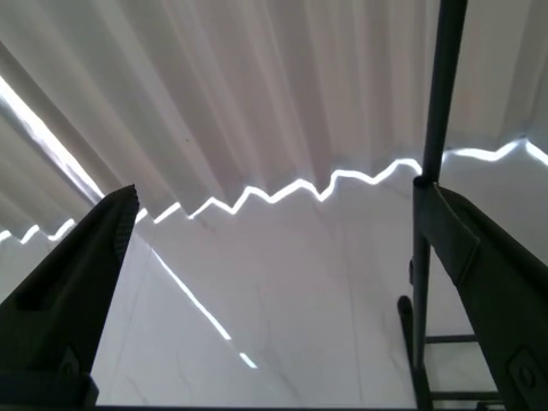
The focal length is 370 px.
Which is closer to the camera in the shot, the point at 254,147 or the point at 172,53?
the point at 172,53

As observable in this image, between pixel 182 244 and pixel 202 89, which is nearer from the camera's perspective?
pixel 202 89

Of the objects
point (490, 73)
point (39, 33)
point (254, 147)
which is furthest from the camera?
point (254, 147)

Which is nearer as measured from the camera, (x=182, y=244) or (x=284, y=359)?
(x=284, y=359)

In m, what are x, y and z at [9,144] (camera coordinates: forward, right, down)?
(1.257, -0.944, -0.218)

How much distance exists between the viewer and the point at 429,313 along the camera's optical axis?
1083mm

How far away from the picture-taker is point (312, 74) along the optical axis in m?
1.129

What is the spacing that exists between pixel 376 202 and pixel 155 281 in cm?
86.4

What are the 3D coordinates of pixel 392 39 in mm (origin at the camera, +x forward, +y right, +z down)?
(1031, 318, -451)

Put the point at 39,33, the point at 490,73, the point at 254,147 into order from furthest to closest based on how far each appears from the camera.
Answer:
the point at 254,147, the point at 490,73, the point at 39,33

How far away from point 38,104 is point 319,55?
0.888m

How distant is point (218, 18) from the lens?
37.95 inches

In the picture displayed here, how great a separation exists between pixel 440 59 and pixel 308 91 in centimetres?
86.1

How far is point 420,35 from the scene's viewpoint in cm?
101.5

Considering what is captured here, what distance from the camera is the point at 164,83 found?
43.69 inches

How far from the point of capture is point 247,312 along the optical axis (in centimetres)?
121.7

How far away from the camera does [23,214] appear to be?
5.186 feet

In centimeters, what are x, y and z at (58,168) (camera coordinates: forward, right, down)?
(133.8, -80.9, -13.8)

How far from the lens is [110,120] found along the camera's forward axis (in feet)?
3.943

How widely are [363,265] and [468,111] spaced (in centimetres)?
60.3

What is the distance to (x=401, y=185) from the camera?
138.0 centimetres

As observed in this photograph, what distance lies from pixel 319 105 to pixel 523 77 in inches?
23.27

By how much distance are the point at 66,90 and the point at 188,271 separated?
2.405 ft
